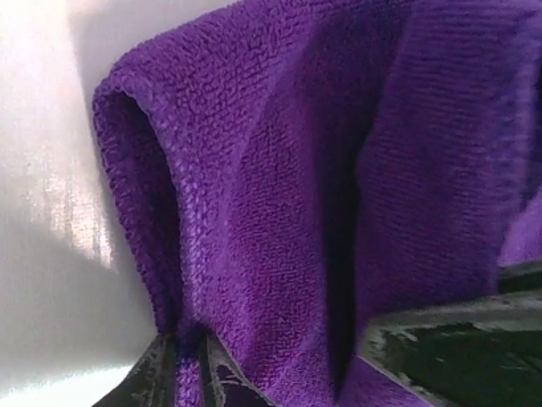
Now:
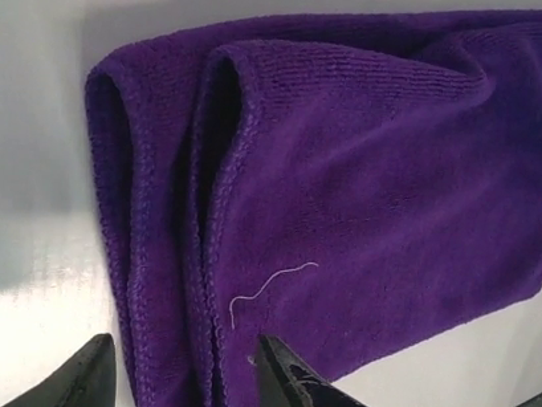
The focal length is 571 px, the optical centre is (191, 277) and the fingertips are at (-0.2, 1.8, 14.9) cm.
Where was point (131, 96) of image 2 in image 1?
[165, 122]
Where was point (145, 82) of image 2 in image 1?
[181, 100]
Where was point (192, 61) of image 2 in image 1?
[240, 59]
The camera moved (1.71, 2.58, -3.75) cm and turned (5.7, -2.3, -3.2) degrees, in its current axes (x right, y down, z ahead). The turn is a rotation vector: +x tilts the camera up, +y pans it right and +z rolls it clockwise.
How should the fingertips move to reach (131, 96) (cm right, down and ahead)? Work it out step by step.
In image 1: (165, 122)
Lens distortion: small
With the camera's turn undone = (165, 122) rotated by (-5.7, 2.3, 3.2) degrees = (195, 181)
Parallax in y = 181 - 96 = 85 px
Pixels from centre = 181 - 277 = -96 px
Depth = (focal length · move down - pixels from centre · move ahead) / parallax = (571 · 2.58 - (-96) · (-3.75)) / 85 = (1473.18 - 360) / 85 = 1113.18 / 85 = 13.1 cm
Right of the camera = (x - centre x) · depth / focal length = (131 - 191) · 13.1 / 571 = -1.4 cm
Down from the camera = (y - centre y) · depth / focal length = (96 - 277) · 13.1 / 571 = -4.2 cm
From the fingertips = (right, down, depth) - fingertips = (-1.4, -4.2, 13.1) - (-0.2, 1.8, 14.9) = (-1.2, -6.0, -1.8) cm
Between the fingers? no
